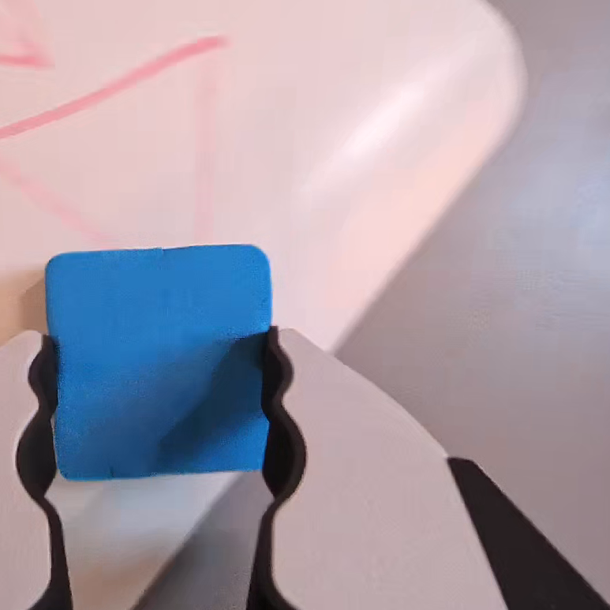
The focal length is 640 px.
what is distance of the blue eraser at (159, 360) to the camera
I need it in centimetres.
roughly 13.2 centimetres
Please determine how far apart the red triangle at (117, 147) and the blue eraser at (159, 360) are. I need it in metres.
roughly 0.057 metres
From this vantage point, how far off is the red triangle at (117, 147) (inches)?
roughly 6.1 inches
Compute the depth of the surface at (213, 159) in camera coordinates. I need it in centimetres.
roughly 16.1 centimetres
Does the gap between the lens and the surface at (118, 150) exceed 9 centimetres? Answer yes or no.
yes
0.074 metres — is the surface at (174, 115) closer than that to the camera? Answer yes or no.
no
